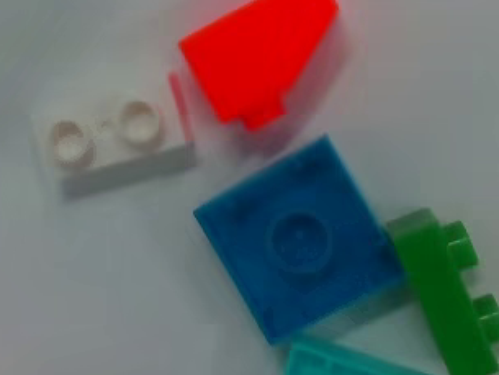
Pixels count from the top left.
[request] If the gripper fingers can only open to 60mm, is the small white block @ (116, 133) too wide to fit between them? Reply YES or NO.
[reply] NO
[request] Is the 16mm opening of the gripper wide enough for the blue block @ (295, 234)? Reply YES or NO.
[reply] NO
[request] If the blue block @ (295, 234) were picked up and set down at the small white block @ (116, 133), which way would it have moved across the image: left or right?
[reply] Left
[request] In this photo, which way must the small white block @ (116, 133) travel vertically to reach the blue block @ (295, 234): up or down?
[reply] Down
